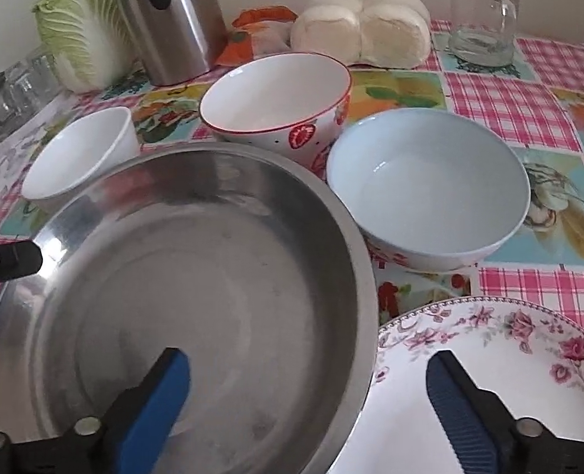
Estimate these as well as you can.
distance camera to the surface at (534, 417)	5 in
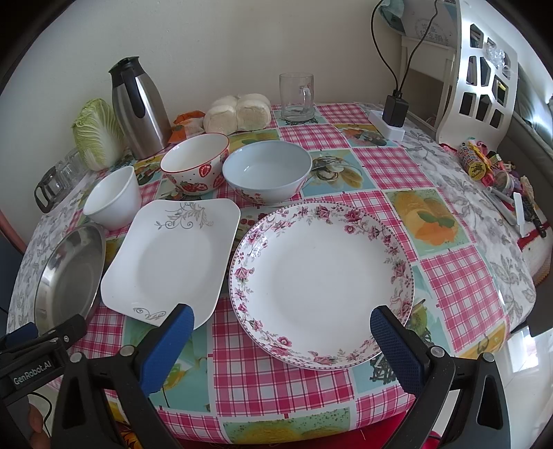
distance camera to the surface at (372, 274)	8 in
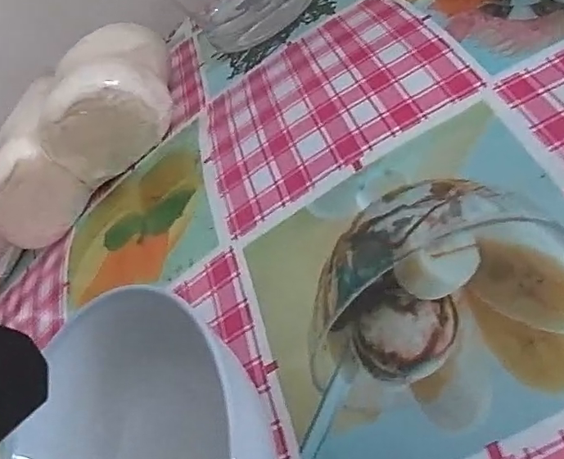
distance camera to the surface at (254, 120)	10 in
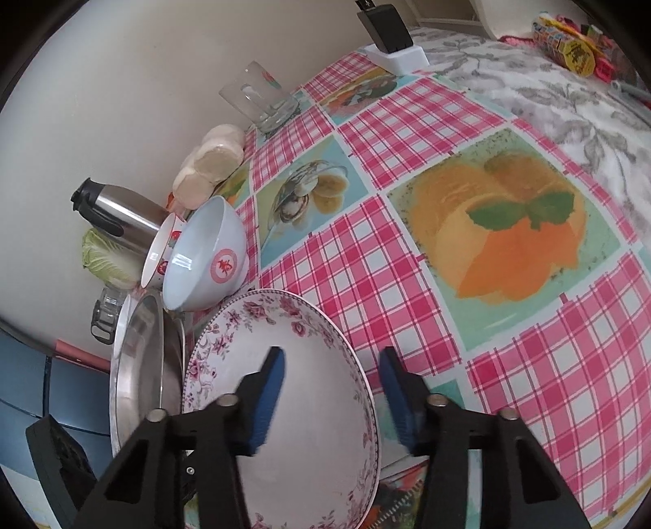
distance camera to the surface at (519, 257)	4 in
